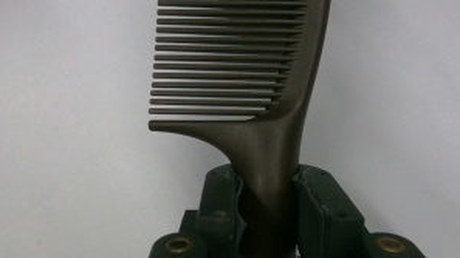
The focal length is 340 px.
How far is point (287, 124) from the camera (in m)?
0.090
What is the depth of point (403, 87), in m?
0.148
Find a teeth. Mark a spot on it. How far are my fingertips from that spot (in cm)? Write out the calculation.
Where the fingertips would meet: pixel (264, 192), depth ≈ 11.2 cm
Teeth: pixel (228, 30), depth ≈ 9.0 cm
Ahead = object depth − fingertip depth = 9.0 − 11.2 = -2.2 cm
Right of the fingertips ≈ -1.1 cm
Down from the fingertips ≈ -4.5 cm
Total distance = √(ahead² + right² + down²) = √((-2.2)² + (-1.1)² + (-4.5)²) = 5.1 cm
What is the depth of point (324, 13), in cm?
8.9
